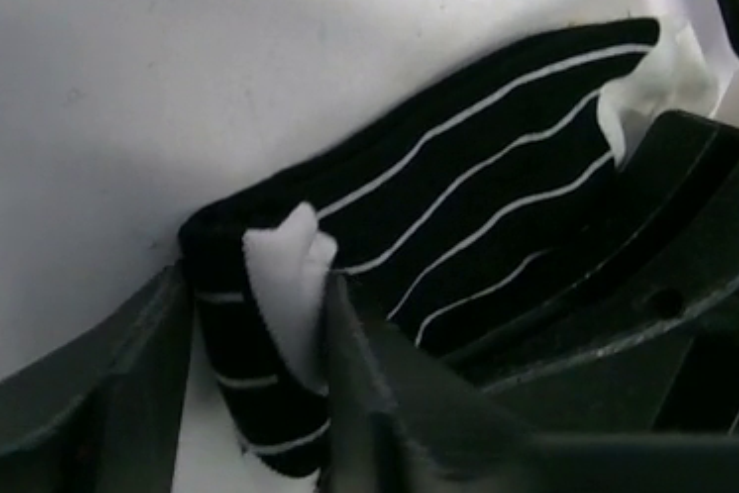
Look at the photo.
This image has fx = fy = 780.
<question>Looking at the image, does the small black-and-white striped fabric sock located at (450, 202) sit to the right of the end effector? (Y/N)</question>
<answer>Y</answer>
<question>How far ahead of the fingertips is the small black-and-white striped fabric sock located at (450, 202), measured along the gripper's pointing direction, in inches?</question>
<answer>1.1 inches</answer>
